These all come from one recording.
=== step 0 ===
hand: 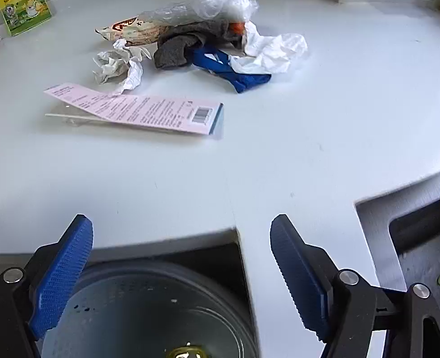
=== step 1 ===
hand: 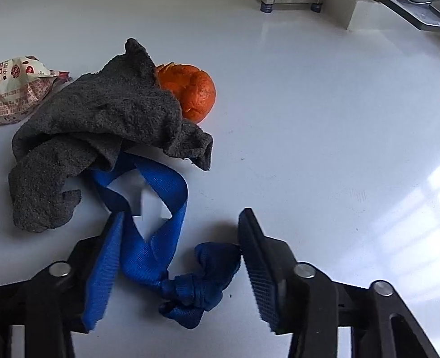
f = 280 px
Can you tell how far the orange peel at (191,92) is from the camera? approximately 13.5 cm
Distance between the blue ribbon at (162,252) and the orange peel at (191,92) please approximately 7.9 cm
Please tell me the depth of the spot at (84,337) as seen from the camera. approximately 9.6 cm
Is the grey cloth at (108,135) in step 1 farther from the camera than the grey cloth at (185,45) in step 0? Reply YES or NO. NO
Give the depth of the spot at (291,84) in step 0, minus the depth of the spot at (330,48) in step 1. 5.0 cm
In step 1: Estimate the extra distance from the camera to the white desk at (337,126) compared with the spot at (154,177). approximately 4.2 cm
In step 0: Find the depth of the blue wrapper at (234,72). approximately 26.6 cm
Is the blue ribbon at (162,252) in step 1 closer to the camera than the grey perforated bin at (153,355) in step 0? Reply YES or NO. YES
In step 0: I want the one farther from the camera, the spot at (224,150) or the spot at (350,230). the spot at (224,150)
